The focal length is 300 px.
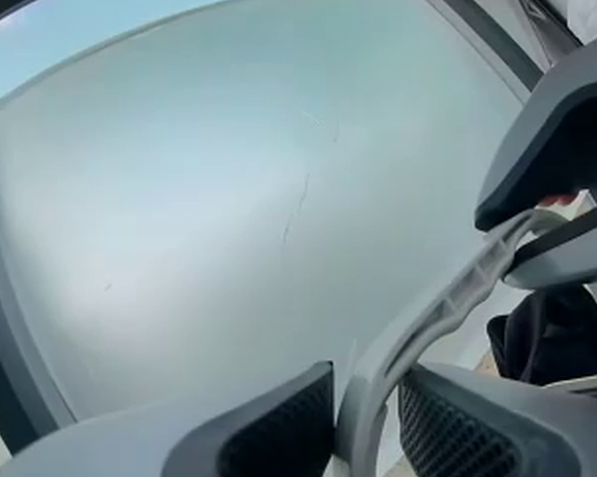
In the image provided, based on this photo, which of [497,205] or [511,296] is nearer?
[497,205]

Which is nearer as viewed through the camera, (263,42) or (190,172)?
(190,172)

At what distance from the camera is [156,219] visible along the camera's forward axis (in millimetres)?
603

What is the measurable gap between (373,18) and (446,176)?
0.662m

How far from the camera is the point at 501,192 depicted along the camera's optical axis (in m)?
0.116

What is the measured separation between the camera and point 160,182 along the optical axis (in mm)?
626

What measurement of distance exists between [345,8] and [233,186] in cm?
79.6

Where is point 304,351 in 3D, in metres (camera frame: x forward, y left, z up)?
(0.565, -0.007, -0.219)

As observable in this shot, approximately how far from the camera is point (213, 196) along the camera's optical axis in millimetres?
631

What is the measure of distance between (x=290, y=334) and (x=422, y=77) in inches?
33.78

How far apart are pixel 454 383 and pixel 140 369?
601 millimetres

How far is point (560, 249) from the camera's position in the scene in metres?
0.084

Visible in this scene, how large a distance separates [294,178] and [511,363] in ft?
1.970

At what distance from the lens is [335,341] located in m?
0.577

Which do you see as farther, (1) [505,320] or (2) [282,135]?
(2) [282,135]

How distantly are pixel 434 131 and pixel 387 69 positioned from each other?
0.829 feet

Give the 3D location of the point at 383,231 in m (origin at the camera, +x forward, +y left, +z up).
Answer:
(0.656, -0.191, 0.015)

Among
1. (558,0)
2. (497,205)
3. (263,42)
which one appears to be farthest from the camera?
(558,0)

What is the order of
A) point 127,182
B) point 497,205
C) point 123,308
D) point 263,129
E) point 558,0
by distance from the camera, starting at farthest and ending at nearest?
point 558,0 > point 263,129 > point 127,182 > point 123,308 > point 497,205

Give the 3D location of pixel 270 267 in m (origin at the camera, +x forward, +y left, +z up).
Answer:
(0.604, 0.056, -0.057)

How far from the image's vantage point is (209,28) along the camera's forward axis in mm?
773

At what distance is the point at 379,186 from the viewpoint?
68.9cm

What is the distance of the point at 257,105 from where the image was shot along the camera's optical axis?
711mm
